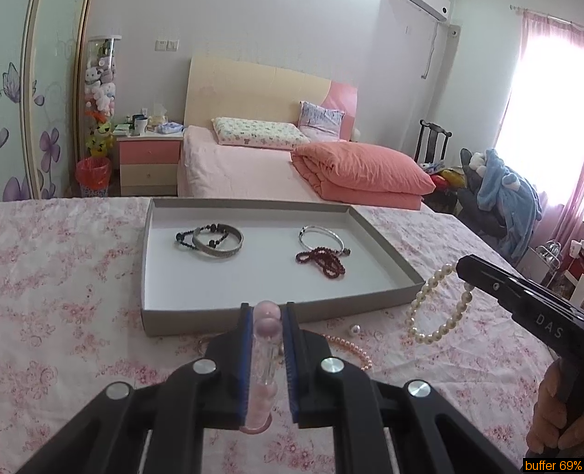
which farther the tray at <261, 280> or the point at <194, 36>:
point at <194, 36>
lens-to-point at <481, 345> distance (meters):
0.3
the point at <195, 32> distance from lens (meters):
1.6
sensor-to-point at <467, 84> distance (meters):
2.3
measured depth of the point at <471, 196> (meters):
1.9
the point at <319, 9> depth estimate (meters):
1.8
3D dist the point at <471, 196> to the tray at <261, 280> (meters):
2.2
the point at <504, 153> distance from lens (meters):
2.1
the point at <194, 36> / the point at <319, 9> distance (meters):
1.1
